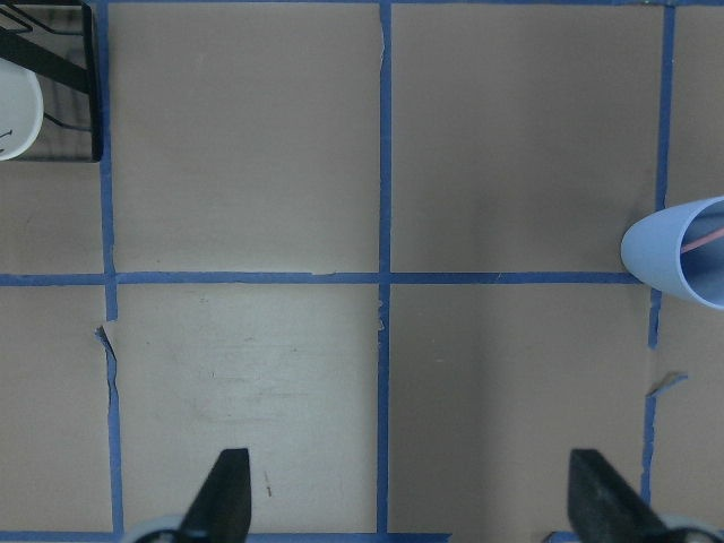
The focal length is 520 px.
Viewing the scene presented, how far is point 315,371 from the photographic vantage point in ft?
1.534

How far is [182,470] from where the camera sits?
47.4 centimetres

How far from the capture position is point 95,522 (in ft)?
1.565

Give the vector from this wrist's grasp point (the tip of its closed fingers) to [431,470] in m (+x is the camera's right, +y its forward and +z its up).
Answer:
(0.048, 0.315, -0.120)

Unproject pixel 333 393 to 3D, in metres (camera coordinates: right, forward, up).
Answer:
(-0.028, 0.469, -0.107)

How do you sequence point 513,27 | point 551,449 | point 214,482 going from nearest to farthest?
point 214,482 → point 513,27 → point 551,449

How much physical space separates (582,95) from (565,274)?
0.155 meters

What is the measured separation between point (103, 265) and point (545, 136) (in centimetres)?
40.1

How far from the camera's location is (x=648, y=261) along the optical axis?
0.404 m

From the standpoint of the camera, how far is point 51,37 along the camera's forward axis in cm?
43.4

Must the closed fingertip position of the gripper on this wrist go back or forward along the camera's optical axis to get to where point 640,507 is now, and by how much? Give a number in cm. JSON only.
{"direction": "back", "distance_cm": 4.7}

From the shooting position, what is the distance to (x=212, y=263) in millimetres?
460

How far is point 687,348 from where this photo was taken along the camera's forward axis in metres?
0.468

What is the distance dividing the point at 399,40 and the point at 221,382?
336 millimetres

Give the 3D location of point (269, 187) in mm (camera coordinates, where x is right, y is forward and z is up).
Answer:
(-83, 455, 75)

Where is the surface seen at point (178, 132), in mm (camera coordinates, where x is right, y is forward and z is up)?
(-160, 451, 121)

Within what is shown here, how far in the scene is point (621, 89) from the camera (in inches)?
17.73

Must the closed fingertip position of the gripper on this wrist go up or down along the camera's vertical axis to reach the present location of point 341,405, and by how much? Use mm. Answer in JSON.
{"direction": "down", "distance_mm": 61}

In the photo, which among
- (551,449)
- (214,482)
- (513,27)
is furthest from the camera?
(551,449)

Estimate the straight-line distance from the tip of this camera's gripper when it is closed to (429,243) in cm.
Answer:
31.4

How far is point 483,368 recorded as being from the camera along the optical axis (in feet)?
1.537

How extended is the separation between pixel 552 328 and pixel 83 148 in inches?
17.17

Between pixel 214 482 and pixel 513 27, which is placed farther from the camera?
pixel 513 27

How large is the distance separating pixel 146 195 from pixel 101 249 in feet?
0.204

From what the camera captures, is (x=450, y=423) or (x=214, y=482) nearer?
(x=214, y=482)

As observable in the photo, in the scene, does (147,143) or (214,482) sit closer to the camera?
(214,482)

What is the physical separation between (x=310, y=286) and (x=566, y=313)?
0.228m
